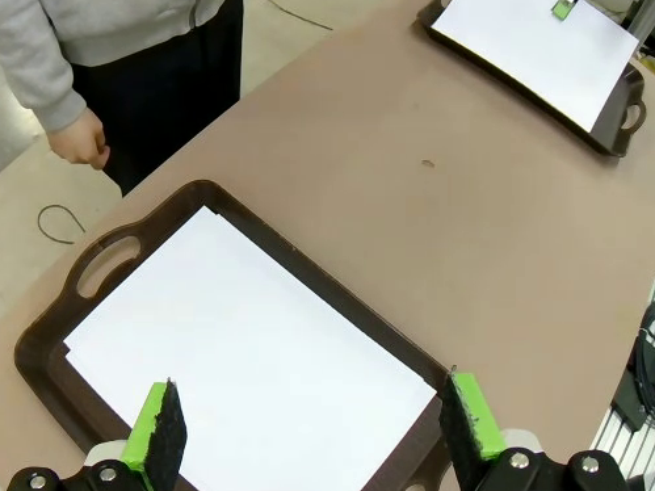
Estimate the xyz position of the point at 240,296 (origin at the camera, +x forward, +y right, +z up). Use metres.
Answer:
(0.471, -0.087, -0.051)

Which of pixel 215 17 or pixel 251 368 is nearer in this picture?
pixel 251 368

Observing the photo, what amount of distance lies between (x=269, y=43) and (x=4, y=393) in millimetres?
1846

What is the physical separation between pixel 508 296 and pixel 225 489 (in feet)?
1.20

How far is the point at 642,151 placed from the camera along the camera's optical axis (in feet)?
2.18

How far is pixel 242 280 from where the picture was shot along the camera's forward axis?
0.48 metres

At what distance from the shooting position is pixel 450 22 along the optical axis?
0.68 meters

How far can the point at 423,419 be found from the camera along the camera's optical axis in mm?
439

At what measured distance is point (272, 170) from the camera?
1.791 ft

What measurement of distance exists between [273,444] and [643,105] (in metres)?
0.77

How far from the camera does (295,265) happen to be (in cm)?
48.2

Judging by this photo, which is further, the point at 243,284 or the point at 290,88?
the point at 290,88

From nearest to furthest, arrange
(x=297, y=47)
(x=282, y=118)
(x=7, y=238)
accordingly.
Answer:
(x=282, y=118) < (x=7, y=238) < (x=297, y=47)

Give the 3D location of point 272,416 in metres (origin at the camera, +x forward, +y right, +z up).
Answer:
(0.423, -0.050, -0.161)

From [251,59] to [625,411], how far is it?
180.6 cm

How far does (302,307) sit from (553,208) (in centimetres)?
35.9

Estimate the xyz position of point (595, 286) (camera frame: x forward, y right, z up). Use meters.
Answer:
(0.536, 0.342, -0.053)

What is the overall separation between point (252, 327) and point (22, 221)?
4.513 feet

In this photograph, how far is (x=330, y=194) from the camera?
54.2cm

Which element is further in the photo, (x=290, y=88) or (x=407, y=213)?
(x=290, y=88)

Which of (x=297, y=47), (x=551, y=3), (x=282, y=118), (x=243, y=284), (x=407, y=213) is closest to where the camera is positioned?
(x=243, y=284)

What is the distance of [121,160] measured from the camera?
2.594 ft

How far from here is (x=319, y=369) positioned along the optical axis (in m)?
0.45
